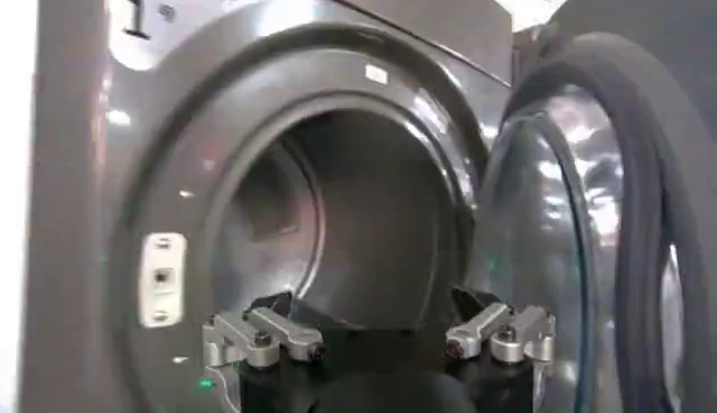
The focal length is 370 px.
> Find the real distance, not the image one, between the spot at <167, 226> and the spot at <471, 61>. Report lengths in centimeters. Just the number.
49.8
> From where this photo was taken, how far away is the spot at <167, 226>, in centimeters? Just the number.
32.6
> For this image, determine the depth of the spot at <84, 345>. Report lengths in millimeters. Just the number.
288
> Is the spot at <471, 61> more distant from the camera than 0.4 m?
yep
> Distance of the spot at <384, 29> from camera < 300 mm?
nope
